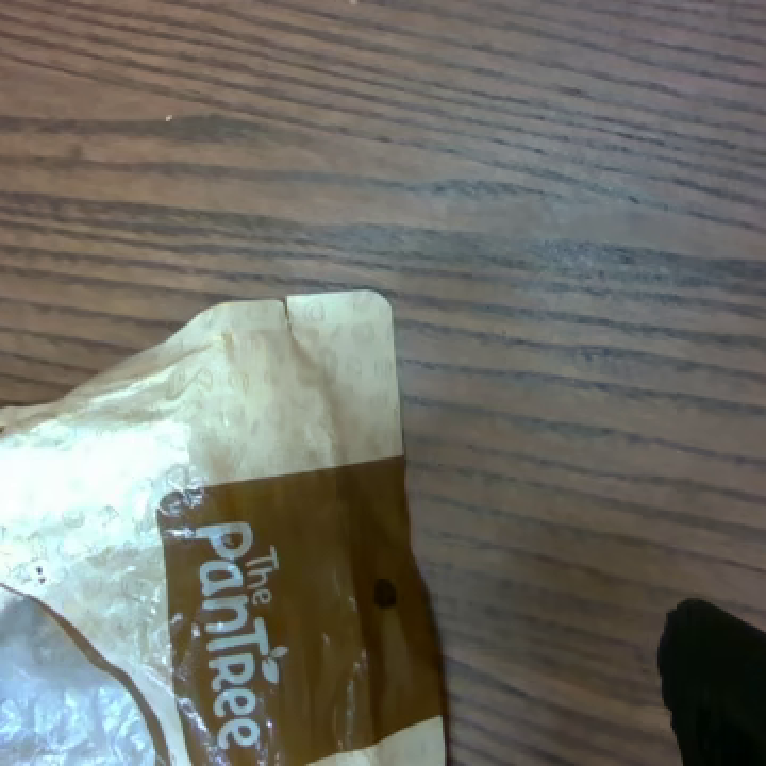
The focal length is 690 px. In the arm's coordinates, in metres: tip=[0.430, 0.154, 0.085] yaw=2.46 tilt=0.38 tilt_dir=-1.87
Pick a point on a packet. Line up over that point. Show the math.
Packet: pixel (154, 522)
Where the gripper would land: (378, 492)
Gap right in the picture ≈ -0.049 m
Gap up in the picture ≈ -0.003 m
Picture right, in the arm's axes = (cos(yaw), sin(yaw)) = (cos(2.46), sin(2.46)) = (-0.777, 0.630)
Picture up, in the arm's axes = (-sin(yaw), cos(yaw)) = (-0.630, -0.777)
Move = gap right * picture right + gap up * picture up = -0.049 * (-0.777, 0.630) + (-0.003) * (-0.630, -0.777) = (0.040, -0.029) m
Goal = tip + move = (0.430, 0.154) + (0.040, -0.029) = (0.470, 0.125) m
Distance to move = sqrt(0.040^2 + (-0.029)^2) = 0.049 m
Lined up already (within 0.02 m)? 0.049 >= 0.02, so no
